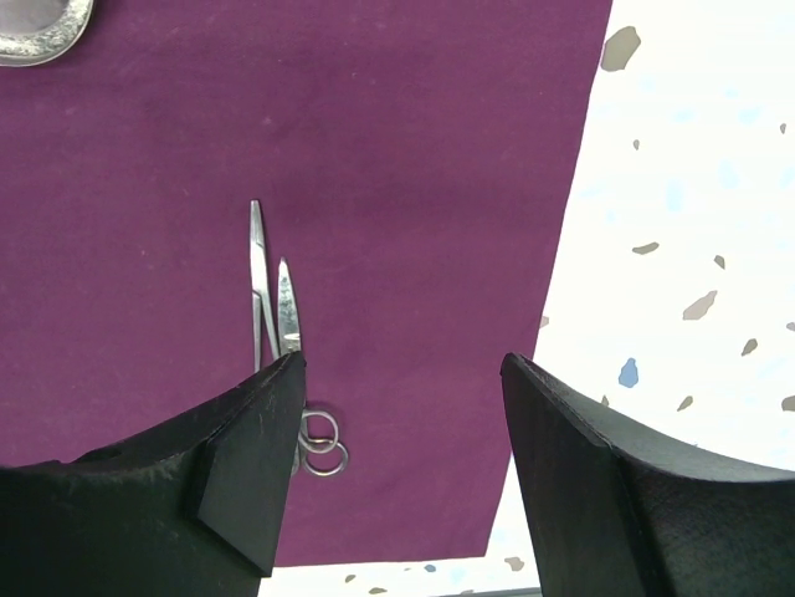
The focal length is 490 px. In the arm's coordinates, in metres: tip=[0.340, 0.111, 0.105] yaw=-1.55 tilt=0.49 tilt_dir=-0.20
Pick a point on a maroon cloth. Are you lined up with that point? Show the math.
Maroon cloth: at (401, 136)
Going straight down, the gripper lands at: (383, 268)
Error right in the picture: about 0.009 m
Error up in the picture: about 0.060 m
Picture right, in the arm's axes = (cos(yaw), sin(yaw)) = (cos(-1.55), sin(-1.55)) = (0.021, -1.000)
Picture up, in the arm's axes = (-sin(yaw), cos(yaw)) = (1.000, 0.021)
Move = error right * picture right + error up * picture up = 0.009 * (0.021, -1.000) + 0.060 * (1.000, 0.021) = (0.060, -0.008) m
New position = tip + move = (0.340, 0.111) + (0.060, -0.008) = (0.400, 0.103) m
Distance to move = sqrt(0.060^2 + (-0.008)^2) = 0.061 m
Lined up (within 0.02 m)? 0.061 >= 0.02, so no
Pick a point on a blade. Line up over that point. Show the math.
Blade: at (288, 310)
Going straight down, the gripper lands at: (383, 268)
Error right in the picture: about -0.046 m
Error up in the picture: about -0.020 m
Picture right, in the arm's axes = (cos(yaw), sin(yaw)) = (cos(-1.55), sin(-1.55)) = (0.021, -1.000)
Picture up, in the arm's axes = (-sin(yaw), cos(yaw)) = (1.000, 0.021)
Move = error right * picture right + error up * picture up = -0.046 * (0.021, -1.000) + (-0.020) * (1.000, 0.021) = (-0.021, 0.046) m
New position = tip + move = (0.340, 0.111) + (-0.021, 0.046) = (0.319, 0.157) m
Distance to move = sqrt((-0.021)^2 + 0.046^2) = 0.051 m
Lined up before moving (within 0.02 m)? 0.051 >= 0.02, so no
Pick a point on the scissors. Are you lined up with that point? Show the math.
Scissors: at (286, 338)
Going straight down, the gripper lands at: (383, 268)
Error right in the picture: about -0.049 m
Error up in the picture: about -0.036 m
Picture right, in the arm's axes = (cos(yaw), sin(yaw)) = (cos(-1.55), sin(-1.55)) = (0.021, -1.000)
Picture up, in the arm's axes = (-sin(yaw), cos(yaw)) = (1.000, 0.021)
Move = error right * picture right + error up * picture up = -0.049 * (0.021, -1.000) + (-0.036) * (1.000, 0.021) = (-0.037, 0.048) m
New position = tip + move = (0.340, 0.111) + (-0.037, 0.048) = (0.303, 0.159) m
Distance to move = sqrt((-0.037)^2 + 0.048^2) = 0.061 m
Lined up (within 0.02 m)? 0.061 >= 0.02, so no
